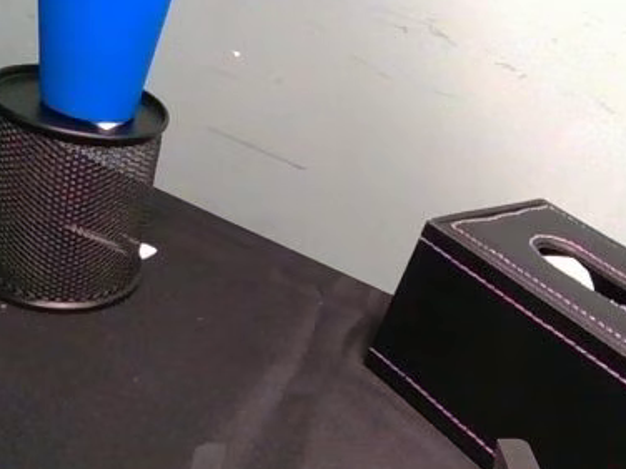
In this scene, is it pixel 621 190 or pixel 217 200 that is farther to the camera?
pixel 217 200

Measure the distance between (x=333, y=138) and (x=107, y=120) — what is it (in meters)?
0.410

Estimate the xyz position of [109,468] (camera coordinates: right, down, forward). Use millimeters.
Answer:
(-80, 92, 254)

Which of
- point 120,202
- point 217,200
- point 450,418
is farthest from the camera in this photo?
point 217,200

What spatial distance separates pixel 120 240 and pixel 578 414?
228 millimetres

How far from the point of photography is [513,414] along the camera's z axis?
30.6 cm

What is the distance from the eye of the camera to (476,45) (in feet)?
1.998

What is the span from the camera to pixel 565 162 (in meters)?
0.619

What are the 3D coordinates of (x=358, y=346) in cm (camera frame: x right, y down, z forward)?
(2.6, 6.5, 37.5)

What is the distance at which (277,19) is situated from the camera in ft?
2.182

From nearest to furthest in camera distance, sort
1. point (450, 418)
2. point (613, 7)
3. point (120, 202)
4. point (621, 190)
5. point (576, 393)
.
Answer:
point (576, 393)
point (120, 202)
point (450, 418)
point (613, 7)
point (621, 190)

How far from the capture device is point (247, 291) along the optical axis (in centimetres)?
38.7

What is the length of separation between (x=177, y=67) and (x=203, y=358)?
476 mm

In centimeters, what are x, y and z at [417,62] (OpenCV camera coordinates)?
(10.0, -16.5, 63.3)

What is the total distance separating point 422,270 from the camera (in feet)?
1.085

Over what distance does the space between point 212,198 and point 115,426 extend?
0.511 metres

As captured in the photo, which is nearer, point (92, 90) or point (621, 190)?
point (92, 90)

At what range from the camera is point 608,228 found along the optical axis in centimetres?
62.5

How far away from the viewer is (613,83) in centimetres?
58.1

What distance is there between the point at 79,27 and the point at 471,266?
203 millimetres

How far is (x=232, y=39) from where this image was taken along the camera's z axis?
690 mm

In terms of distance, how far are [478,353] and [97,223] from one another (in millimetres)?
191

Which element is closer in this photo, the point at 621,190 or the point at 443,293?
the point at 443,293
